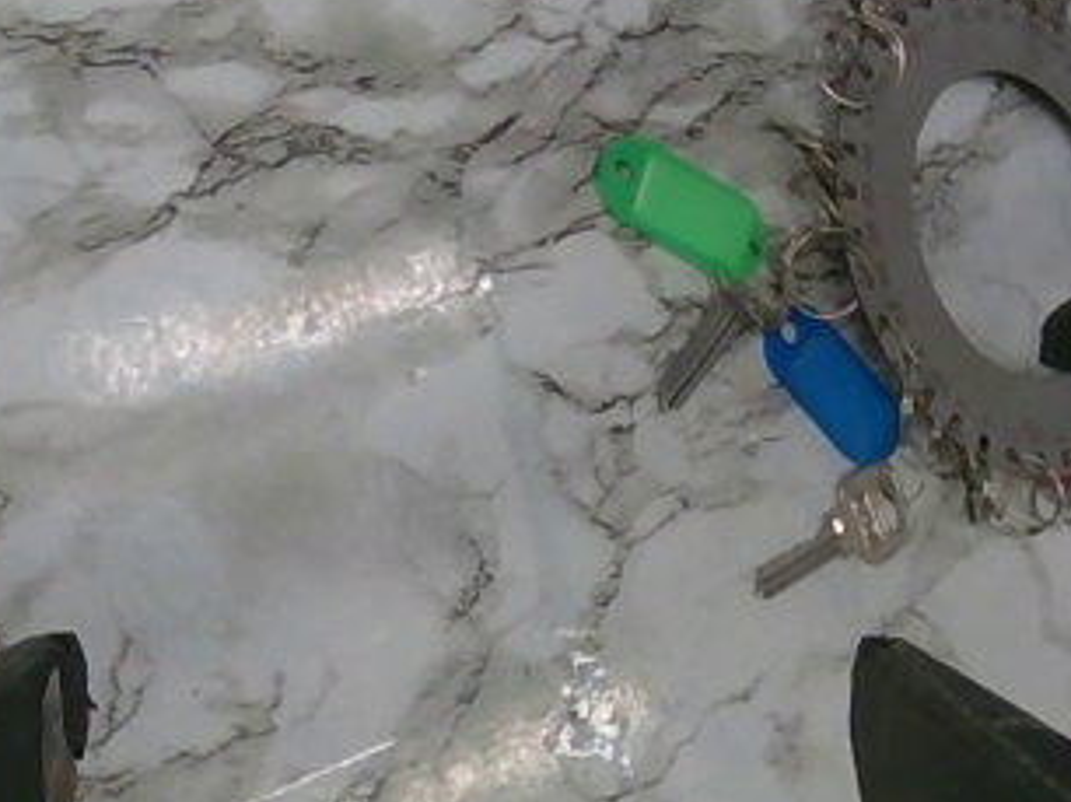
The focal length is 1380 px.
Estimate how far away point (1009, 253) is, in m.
0.386
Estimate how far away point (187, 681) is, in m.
0.273
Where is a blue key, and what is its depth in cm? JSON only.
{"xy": [848, 401], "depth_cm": 34.9}
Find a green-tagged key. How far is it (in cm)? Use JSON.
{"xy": [656, 190], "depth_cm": 32.6}
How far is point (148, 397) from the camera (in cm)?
27.3
